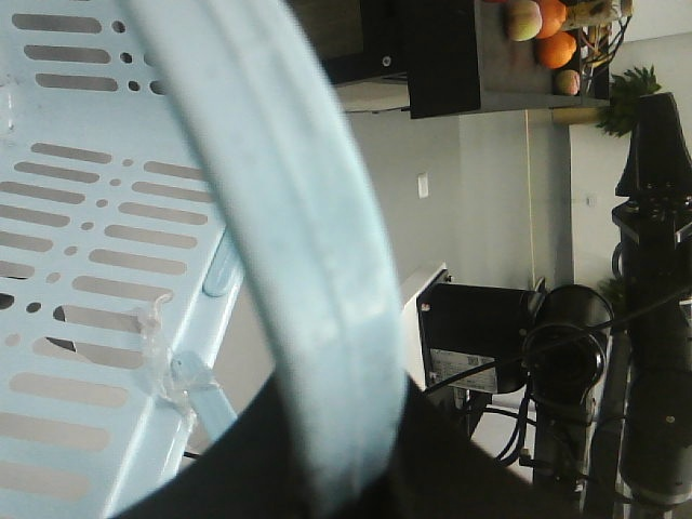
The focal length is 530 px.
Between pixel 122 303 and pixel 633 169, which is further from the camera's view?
pixel 633 169

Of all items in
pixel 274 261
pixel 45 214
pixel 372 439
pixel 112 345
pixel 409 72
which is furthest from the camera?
pixel 409 72

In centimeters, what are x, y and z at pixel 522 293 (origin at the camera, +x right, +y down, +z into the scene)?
(22.5, 6.5, 63.5)

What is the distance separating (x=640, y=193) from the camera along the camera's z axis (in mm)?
375

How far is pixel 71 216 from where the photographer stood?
0.939 feet

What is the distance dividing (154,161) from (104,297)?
0.299 feet

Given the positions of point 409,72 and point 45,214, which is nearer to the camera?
point 45,214

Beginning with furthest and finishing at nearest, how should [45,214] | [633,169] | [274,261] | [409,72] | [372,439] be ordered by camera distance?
1. [409,72]
2. [633,169]
3. [45,214]
4. [372,439]
5. [274,261]

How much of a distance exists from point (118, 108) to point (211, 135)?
29.7 cm

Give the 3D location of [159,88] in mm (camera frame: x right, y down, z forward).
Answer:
(-111, -97, 343)

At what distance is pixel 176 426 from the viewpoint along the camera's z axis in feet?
0.752

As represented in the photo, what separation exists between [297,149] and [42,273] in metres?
0.246

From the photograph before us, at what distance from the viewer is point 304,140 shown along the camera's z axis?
0.065m

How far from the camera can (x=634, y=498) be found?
0.408 meters

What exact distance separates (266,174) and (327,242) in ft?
0.036

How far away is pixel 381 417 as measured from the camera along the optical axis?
0.082m

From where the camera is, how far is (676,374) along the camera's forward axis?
1.286 feet

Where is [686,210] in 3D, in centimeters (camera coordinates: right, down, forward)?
(25.1, -2.1, 38.1)

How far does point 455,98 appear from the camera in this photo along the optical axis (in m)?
0.793

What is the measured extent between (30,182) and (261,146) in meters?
0.292

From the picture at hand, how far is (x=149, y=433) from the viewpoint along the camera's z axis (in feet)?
0.730

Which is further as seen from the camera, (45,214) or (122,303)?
(45,214)
